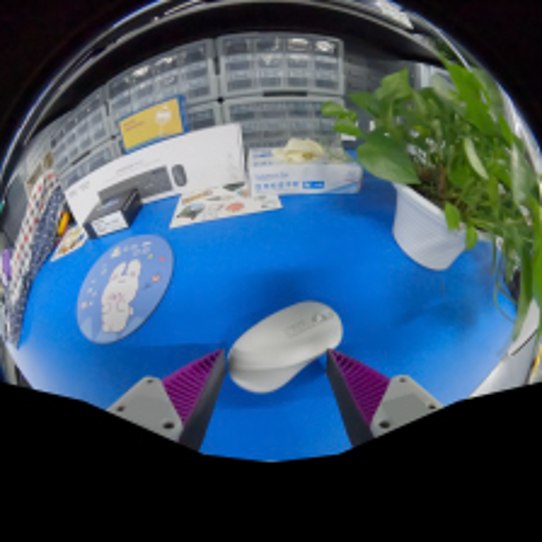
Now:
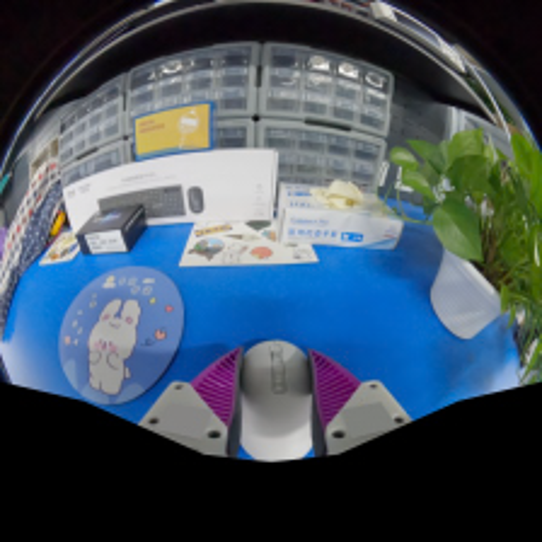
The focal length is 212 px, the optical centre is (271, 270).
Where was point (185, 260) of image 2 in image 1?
[174, 222]
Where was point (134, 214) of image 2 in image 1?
[130, 196]
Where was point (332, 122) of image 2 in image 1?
[288, 90]
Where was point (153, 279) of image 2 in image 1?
[150, 241]
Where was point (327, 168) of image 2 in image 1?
[291, 130]
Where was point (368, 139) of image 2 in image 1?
[325, 99]
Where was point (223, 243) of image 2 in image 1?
[204, 205]
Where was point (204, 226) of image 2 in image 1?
[190, 195]
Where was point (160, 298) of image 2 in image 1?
[156, 253]
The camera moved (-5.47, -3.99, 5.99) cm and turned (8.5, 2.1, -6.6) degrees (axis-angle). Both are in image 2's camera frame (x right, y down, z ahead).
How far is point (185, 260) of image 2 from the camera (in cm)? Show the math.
In image 1: (174, 222)
Lens distortion: too large to triangulate
Depth by eye ~ 30.3 cm
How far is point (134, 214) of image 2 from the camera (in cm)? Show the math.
In image 1: (130, 196)
Lens distortion: too large to triangulate
Depth by eye ~ 32.1 cm
